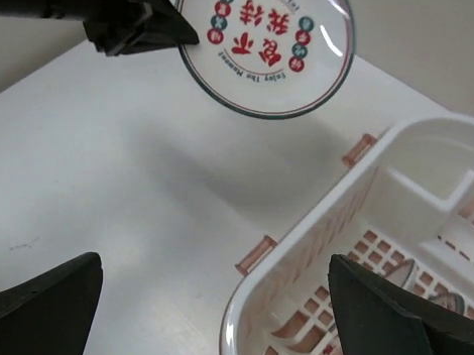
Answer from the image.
- Determine how far the end effector tips are from the dish rack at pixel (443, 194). Answer in centimetres.
= 42.3
- Hey, is the red-character plate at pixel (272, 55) within 20cm of your fingertips right now?
= no
